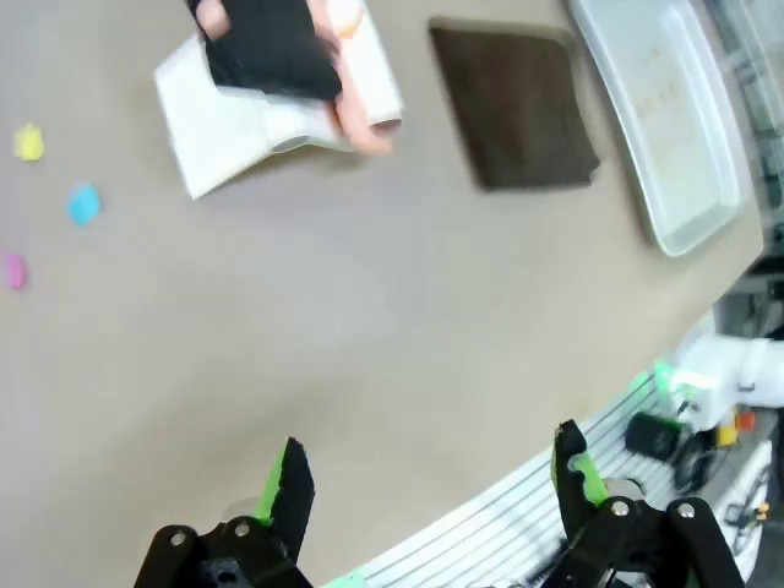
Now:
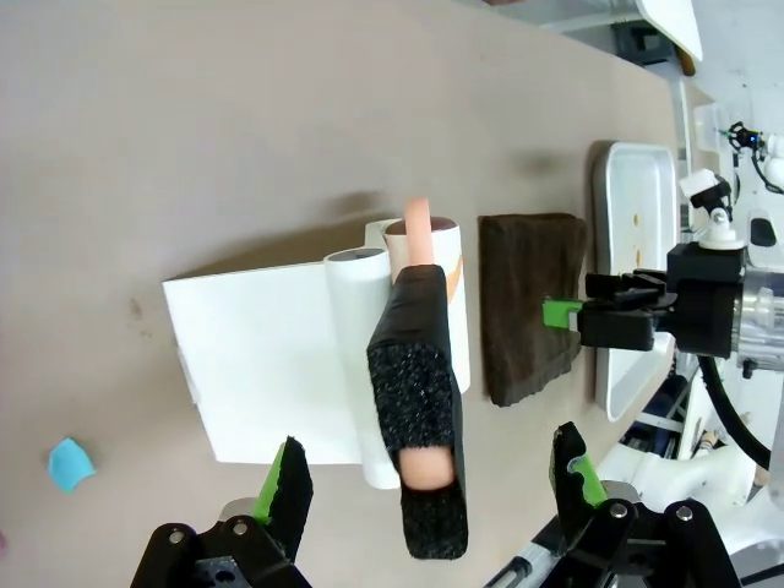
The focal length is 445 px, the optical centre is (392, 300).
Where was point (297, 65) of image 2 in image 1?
out of view
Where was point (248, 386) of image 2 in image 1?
[203, 119]
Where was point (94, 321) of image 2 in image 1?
[115, 108]
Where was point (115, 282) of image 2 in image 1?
[129, 85]
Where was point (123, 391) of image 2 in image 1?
[128, 149]
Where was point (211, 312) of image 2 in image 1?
[181, 81]
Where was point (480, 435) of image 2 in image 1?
[481, 229]
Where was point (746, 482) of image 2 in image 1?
out of view
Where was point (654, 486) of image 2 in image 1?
[766, 370]
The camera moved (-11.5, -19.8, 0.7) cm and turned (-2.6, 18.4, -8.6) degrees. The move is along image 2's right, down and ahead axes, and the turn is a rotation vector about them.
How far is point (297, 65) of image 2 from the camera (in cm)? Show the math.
Match in image 1: out of view, so can't triangulate
Estimated depth ≈ 22.2 cm
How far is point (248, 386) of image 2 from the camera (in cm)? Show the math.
Match in image 1: (203, 119)
Lens distortion: too large to triangulate
Estimated depth ≈ 20.2 cm
